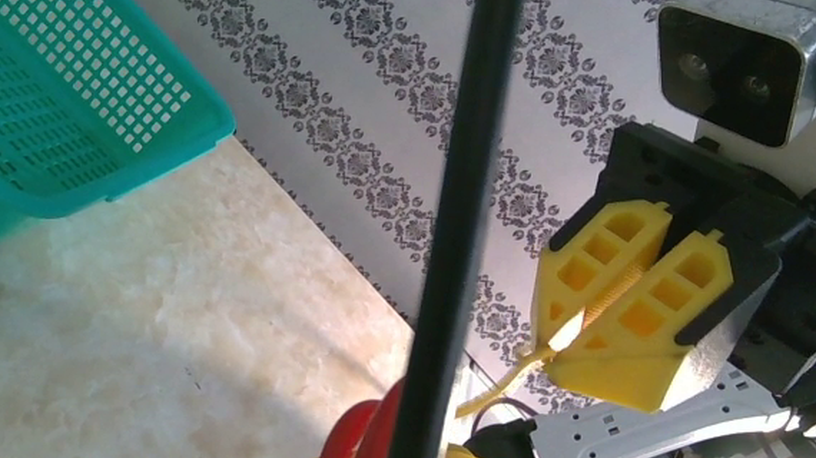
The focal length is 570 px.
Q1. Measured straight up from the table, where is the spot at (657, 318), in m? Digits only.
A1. 0.336

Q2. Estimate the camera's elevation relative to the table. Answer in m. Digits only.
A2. 0.360

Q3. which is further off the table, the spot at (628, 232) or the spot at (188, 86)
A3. spot at (628, 232)

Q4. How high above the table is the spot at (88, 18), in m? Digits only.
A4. 0.071

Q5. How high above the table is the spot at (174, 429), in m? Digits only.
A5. 0.000

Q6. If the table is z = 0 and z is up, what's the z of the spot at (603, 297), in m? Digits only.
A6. 0.325

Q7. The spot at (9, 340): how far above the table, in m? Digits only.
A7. 0.000

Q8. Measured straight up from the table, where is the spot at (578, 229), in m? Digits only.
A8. 0.329

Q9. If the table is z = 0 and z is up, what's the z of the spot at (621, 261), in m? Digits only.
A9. 0.335

